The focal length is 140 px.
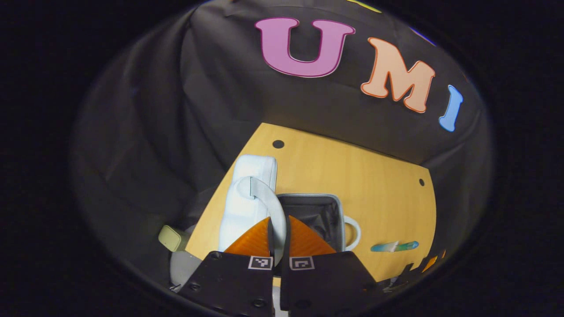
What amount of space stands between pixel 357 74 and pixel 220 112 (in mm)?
608

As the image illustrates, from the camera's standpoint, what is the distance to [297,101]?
48.5 cm

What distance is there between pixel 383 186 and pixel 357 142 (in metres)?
0.254

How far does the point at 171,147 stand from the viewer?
0.547m

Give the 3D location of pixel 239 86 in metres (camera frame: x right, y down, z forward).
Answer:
(-0.171, -0.339, 0.476)

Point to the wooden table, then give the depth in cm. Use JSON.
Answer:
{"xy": [374, 189], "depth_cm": 45.9}

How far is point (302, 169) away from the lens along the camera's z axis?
52.1 centimetres

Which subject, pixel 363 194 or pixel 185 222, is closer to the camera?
pixel 363 194

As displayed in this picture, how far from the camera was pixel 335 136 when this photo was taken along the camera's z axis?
0.586 metres

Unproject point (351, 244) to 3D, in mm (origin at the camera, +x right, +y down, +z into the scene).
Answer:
(209, 283, 313)

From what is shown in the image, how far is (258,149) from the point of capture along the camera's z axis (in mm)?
580

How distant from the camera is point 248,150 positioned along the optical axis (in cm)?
57.5

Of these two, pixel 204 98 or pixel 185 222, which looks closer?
pixel 204 98

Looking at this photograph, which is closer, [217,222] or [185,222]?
[217,222]

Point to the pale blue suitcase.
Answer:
(246, 198)

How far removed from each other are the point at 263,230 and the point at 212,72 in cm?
62.6

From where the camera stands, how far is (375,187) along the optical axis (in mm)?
464

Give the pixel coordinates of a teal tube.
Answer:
[394, 247]

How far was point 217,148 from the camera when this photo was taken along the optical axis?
0.782m

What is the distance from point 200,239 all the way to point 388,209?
67.4 cm
